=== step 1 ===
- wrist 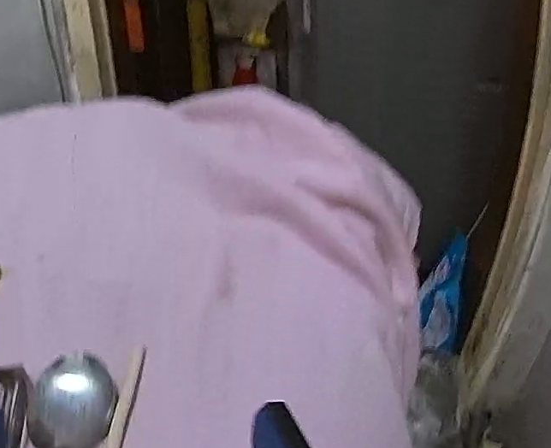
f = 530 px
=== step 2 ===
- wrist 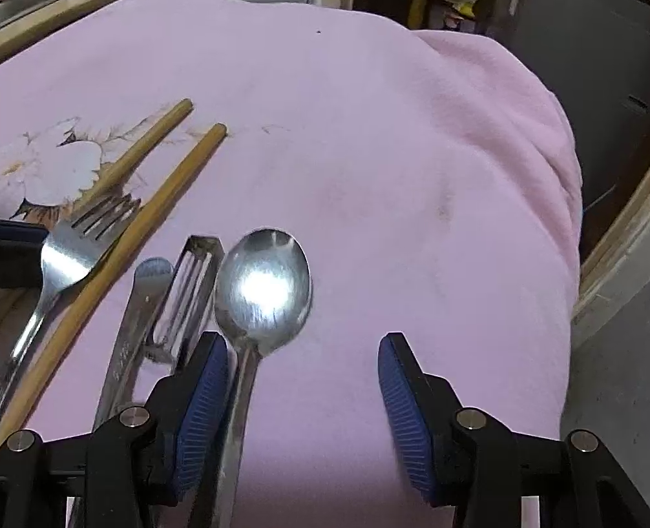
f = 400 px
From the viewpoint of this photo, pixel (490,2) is 114.4 centimetres away.
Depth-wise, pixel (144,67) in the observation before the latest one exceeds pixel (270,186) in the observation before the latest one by 100.7 centimetres.
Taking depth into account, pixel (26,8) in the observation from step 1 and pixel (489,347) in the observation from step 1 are 99.0 centimetres apart.
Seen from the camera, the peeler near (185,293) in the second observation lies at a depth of 13.9 centimetres.
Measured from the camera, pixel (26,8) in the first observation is 65.5 centimetres away.
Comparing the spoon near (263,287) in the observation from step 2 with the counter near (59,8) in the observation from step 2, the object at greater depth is the counter.
